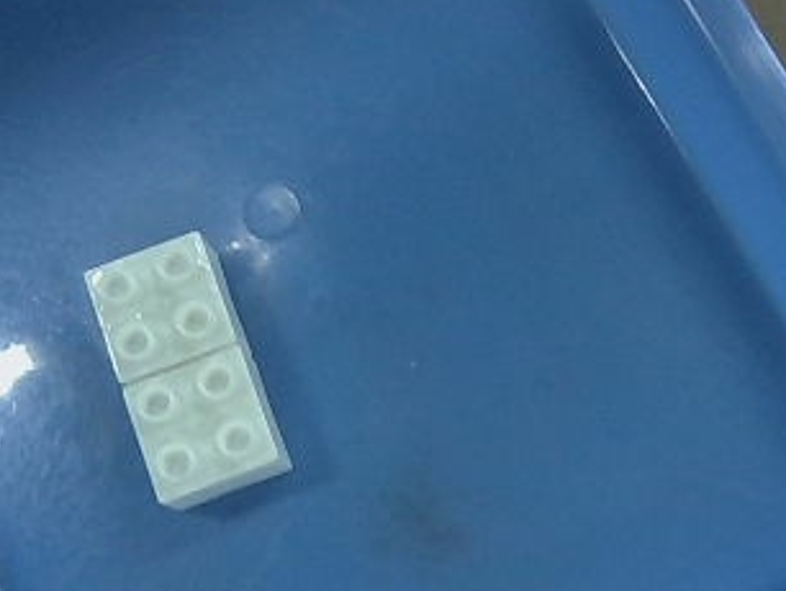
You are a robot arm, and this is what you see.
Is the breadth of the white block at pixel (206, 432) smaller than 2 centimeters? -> No
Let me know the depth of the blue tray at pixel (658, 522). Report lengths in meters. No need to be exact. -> 0.31 meters
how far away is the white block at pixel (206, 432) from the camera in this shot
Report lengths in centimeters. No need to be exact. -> 30 centimeters
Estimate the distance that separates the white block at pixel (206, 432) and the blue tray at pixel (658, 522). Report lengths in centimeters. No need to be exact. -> 12 centimeters
